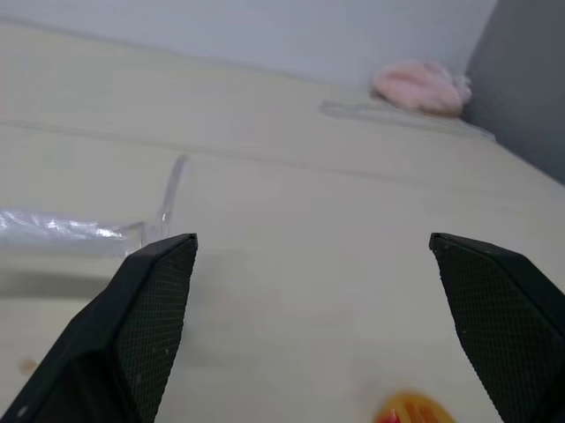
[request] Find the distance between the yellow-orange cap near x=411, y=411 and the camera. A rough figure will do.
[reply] Estimated at 13 centimeters.
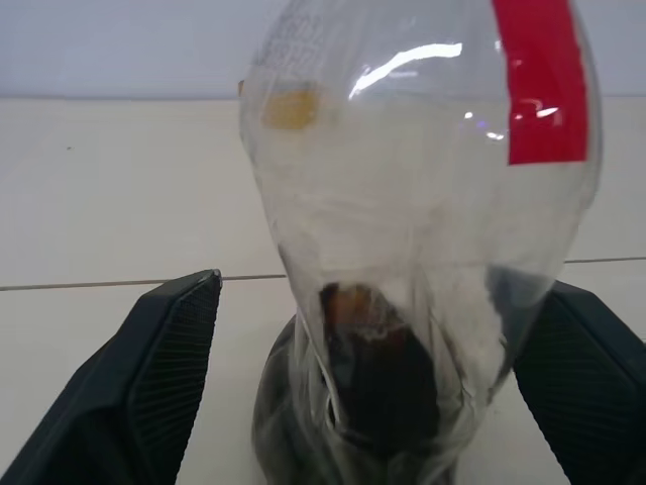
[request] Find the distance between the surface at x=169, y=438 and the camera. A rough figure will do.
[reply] Estimated at 7 centimeters.
